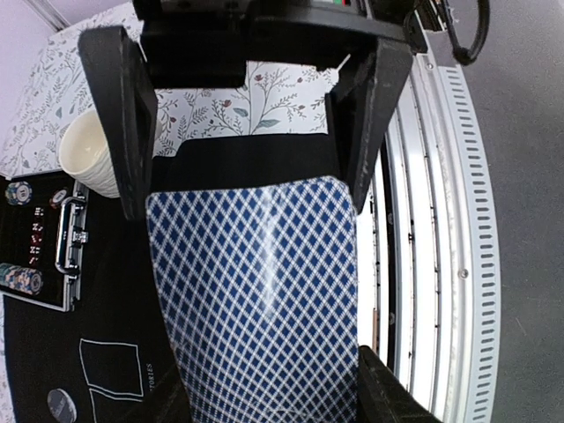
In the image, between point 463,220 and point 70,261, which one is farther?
point 70,261

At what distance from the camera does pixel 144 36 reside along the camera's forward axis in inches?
4.17

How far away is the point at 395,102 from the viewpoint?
11.6 cm

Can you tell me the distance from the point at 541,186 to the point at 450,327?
0.736ft

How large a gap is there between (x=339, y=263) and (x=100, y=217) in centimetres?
38.9

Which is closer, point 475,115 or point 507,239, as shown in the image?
point 507,239

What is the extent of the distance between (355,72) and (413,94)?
0.273m

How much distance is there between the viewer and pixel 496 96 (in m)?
0.328

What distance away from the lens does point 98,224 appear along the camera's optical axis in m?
0.364

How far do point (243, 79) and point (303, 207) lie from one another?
0.097m

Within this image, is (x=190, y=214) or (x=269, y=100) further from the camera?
(x=269, y=100)

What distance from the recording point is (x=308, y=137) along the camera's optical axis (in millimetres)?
347

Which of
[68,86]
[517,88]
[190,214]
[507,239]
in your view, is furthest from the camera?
[68,86]

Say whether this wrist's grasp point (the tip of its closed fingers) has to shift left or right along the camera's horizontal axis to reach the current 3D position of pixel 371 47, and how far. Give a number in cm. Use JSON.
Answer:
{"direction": "right", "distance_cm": 3.9}

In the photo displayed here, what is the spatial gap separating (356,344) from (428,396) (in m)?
0.288

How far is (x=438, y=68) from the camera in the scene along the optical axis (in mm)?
348

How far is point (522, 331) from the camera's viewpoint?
10.09 inches

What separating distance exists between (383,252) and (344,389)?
0.828 ft

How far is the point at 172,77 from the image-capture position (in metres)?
0.137

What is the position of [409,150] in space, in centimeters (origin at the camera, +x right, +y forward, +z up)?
(15.4, 32.9, 6.8)

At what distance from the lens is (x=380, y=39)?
10.8 centimetres

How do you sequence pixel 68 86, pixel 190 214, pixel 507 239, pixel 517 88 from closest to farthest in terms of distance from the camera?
pixel 190 214, pixel 507 239, pixel 517 88, pixel 68 86

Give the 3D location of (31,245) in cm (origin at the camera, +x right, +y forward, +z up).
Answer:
(-39.4, 36.2, -6.0)

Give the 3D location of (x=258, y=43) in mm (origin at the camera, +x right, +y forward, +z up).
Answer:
(-9, 116, 70)

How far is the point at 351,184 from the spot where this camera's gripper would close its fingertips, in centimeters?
7.9

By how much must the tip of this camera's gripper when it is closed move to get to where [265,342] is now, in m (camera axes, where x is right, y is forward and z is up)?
(-0.004, -0.019, 0.016)

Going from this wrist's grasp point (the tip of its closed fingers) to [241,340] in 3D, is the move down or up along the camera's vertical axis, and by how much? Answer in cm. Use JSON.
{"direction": "up", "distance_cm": 1.7}
